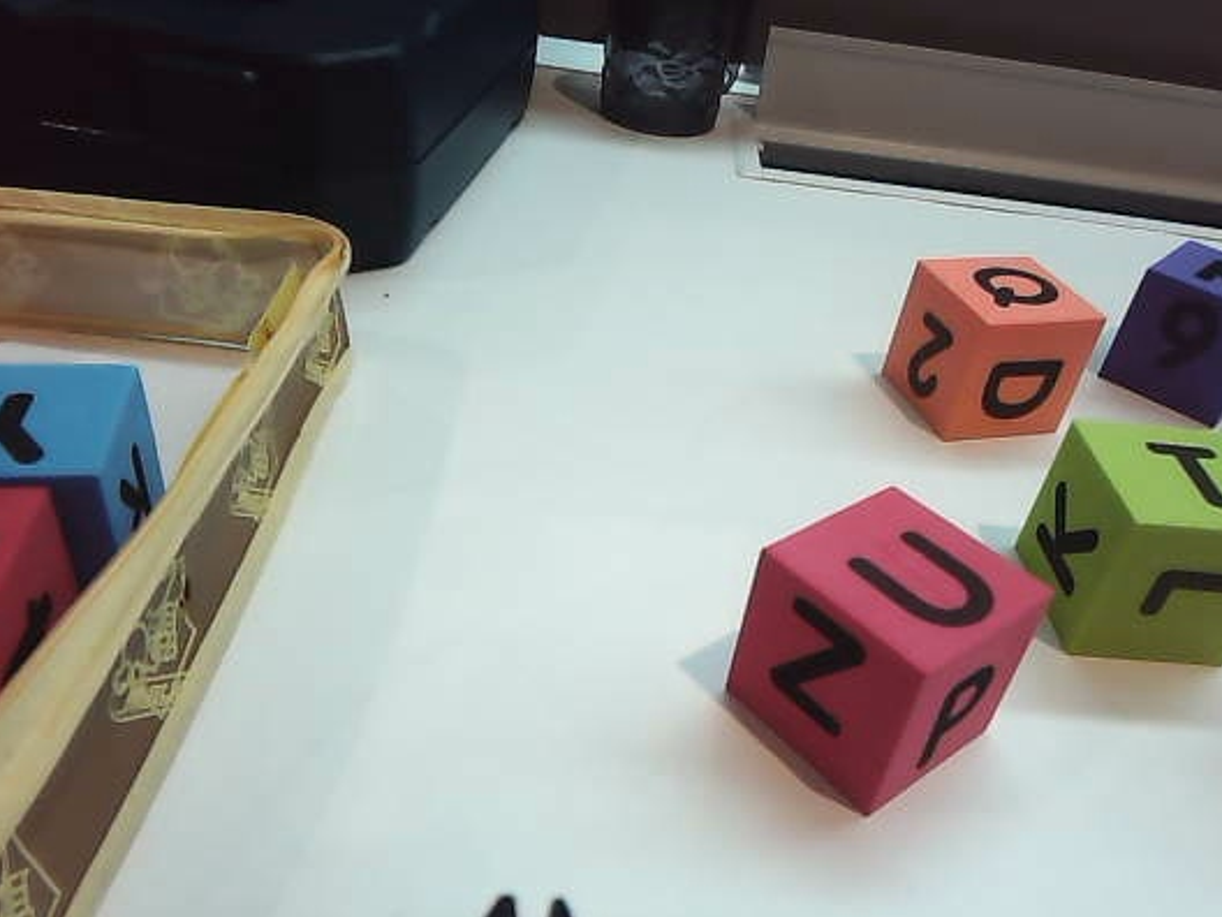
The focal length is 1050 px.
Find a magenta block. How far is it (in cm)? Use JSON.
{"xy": [885, 631], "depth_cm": 23.3}
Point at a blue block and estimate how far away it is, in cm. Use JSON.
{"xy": [68, 429], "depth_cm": 25.3}
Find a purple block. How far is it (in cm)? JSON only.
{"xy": [1209, 313], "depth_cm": 41.1}
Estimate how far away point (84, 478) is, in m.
0.241
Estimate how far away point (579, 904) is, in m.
0.227
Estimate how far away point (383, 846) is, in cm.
23.2
